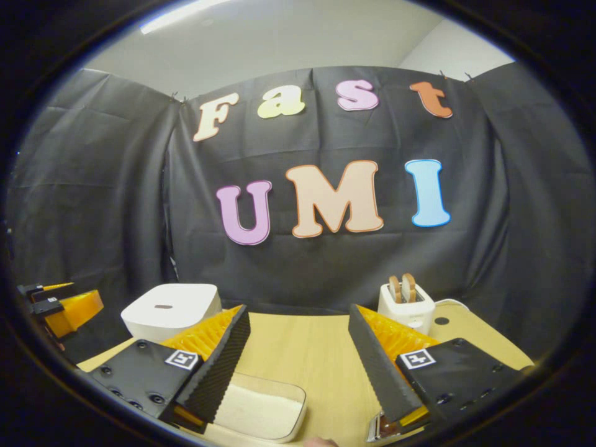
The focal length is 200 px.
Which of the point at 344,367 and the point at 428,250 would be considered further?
the point at 428,250

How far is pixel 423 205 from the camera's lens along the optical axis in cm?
66.2

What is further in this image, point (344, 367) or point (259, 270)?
point (259, 270)

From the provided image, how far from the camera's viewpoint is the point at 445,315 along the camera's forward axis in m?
0.480

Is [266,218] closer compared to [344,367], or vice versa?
[344,367]

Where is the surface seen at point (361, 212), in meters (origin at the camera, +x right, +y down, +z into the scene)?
(0.240, -0.047, 0.725)

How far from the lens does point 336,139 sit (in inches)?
29.46

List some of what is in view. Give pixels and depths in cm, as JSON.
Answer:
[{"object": "small white toaster", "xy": [406, 307], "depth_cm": 37.8}]

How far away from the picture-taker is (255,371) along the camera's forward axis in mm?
353

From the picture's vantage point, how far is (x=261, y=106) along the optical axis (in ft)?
2.698

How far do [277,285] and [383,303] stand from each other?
47.0cm

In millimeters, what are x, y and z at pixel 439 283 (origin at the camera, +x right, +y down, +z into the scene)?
(576, 273, 625)

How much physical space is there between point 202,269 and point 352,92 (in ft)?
4.007

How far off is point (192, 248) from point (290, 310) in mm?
576

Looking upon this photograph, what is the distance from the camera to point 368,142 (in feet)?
2.360

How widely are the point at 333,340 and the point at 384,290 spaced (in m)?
0.227

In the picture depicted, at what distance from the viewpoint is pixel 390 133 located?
69.6cm

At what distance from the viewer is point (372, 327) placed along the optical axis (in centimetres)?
10.4
